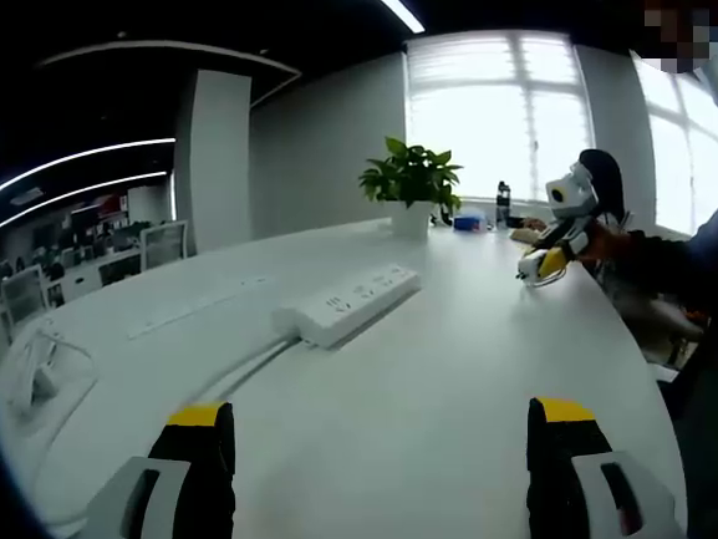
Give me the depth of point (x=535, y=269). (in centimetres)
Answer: 30.0 cm.
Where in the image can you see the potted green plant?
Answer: (x=410, y=182)
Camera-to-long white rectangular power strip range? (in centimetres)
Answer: 28.1 cm.
